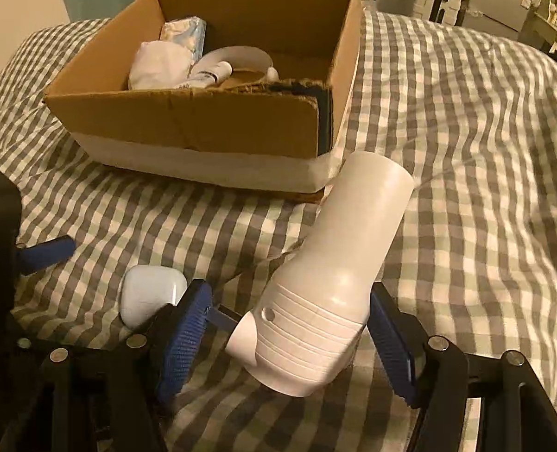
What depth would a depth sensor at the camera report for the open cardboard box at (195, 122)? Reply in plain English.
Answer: Along the camera's viewing axis, the open cardboard box at (195, 122) is 133 mm out.
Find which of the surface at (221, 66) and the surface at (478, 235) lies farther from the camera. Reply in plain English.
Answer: For the surface at (221, 66) versus the surface at (478, 235), the deeper object is the surface at (221, 66).
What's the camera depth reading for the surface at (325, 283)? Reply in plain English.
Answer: From the lens, the surface at (325, 283) is about 96 mm away.
